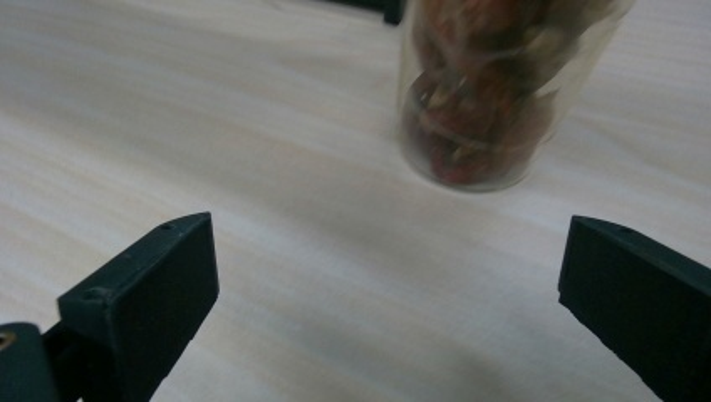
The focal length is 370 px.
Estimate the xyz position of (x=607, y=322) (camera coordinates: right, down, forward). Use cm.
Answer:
(5.4, 2.6, 7.8)

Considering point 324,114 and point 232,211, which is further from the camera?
point 324,114

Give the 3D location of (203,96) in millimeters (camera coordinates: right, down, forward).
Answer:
(-81, -56, 194)

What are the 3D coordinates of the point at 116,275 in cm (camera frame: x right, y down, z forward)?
(-4.0, 1.3, 6.0)

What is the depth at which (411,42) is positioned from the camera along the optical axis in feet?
0.415

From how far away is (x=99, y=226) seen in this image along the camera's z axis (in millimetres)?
149

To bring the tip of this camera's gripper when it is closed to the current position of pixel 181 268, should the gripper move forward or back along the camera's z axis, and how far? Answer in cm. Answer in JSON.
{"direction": "back", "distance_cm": 4.0}

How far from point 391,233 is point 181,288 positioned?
3.42 inches

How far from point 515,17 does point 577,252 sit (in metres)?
0.062

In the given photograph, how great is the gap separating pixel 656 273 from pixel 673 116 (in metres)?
0.159

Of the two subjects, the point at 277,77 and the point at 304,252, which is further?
the point at 277,77

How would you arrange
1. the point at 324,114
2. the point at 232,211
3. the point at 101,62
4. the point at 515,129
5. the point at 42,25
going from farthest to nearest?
1. the point at 42,25
2. the point at 101,62
3. the point at 324,114
4. the point at 232,211
5. the point at 515,129

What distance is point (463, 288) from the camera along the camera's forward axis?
13.1cm

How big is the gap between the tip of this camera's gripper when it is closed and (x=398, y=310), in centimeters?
3.6

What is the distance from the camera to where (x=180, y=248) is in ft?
0.236

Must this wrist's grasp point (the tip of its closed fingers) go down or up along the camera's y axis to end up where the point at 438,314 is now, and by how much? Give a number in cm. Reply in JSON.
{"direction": "down", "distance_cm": 3.3}

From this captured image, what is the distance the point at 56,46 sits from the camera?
225mm

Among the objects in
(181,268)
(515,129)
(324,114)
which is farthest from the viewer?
(324,114)

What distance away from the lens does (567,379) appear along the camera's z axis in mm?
113

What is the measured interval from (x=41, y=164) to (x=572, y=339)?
0.765 feet

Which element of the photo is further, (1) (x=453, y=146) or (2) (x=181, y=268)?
(1) (x=453, y=146)

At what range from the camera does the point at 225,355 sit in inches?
4.71

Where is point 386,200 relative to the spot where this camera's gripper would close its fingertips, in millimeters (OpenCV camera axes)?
(4, -7, 41)

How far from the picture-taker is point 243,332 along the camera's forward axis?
124 mm

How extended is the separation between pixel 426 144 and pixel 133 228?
0.407ft

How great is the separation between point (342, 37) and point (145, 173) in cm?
13.6

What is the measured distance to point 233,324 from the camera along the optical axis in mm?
126
